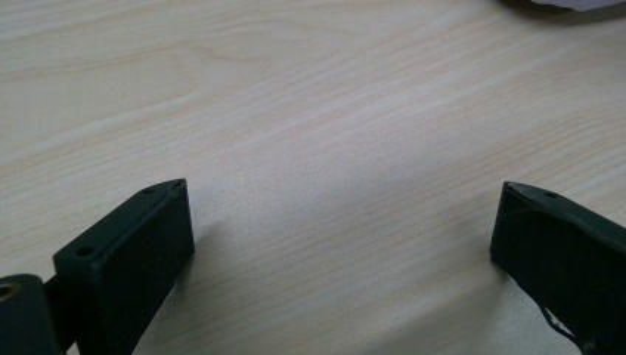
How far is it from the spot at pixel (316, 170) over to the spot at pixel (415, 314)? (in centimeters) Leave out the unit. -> 5.6
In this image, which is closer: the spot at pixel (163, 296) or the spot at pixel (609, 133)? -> spot at pixel (163, 296)
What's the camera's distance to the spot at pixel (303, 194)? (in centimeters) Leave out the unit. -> 11.2
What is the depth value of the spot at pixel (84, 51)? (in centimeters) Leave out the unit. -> 14.0
